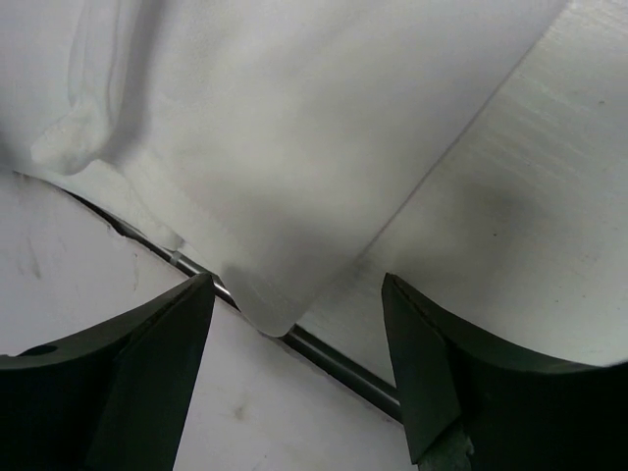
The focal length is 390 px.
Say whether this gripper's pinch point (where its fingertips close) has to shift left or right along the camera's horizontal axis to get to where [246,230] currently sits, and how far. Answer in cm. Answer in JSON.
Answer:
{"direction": "left", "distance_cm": 2.2}

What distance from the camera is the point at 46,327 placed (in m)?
0.283

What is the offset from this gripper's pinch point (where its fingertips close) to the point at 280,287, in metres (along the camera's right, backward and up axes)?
(-0.009, -0.021, -0.004)

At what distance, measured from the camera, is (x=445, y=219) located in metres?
0.126

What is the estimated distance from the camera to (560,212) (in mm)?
112

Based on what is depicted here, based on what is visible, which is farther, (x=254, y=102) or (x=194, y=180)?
(x=194, y=180)

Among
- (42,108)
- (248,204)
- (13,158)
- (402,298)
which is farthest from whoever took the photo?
(13,158)

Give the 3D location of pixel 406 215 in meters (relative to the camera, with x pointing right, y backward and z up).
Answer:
(0.032, -0.131, 0.009)

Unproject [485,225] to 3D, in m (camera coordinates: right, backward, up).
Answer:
(0.055, -0.122, 0.005)

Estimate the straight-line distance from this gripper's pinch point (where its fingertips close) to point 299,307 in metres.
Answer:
0.025

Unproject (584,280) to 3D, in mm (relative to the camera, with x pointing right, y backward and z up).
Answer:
(84, -118, -12)

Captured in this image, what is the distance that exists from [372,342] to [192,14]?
14.1 cm

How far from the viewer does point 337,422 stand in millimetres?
195

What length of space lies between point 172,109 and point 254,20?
0.049 meters

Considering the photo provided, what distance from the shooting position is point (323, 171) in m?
0.136

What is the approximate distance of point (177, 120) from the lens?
150mm

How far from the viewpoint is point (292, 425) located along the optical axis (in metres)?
0.212

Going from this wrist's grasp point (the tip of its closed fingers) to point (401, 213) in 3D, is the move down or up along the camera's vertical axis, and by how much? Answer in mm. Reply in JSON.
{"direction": "up", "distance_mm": 26}

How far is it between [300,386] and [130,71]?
0.523ft

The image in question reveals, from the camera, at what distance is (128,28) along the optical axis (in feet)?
0.459

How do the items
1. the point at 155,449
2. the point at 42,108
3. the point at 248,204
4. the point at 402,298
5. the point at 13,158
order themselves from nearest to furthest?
1. the point at 155,449
2. the point at 402,298
3. the point at 248,204
4. the point at 42,108
5. the point at 13,158

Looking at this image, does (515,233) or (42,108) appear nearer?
(515,233)

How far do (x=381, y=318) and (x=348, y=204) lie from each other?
50mm

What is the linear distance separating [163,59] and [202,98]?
0.066ft

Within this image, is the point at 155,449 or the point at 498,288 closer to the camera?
the point at 155,449

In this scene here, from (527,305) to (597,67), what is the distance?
2.90 inches

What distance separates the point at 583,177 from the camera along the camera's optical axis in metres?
0.105
